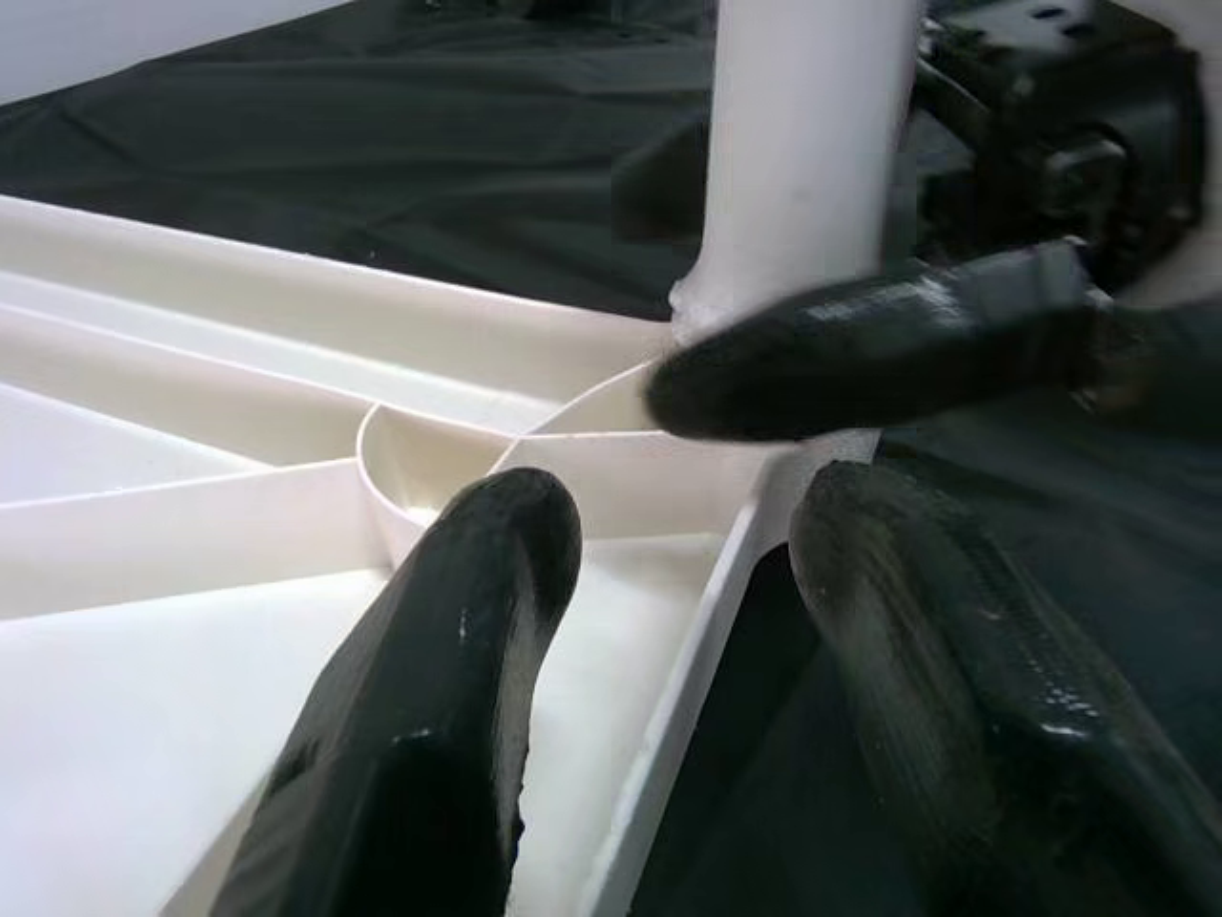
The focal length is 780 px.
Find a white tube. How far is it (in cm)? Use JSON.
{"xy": [812, 85], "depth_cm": 10.9}
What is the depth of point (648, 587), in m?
0.154
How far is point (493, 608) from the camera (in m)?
0.068
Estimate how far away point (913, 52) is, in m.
0.112
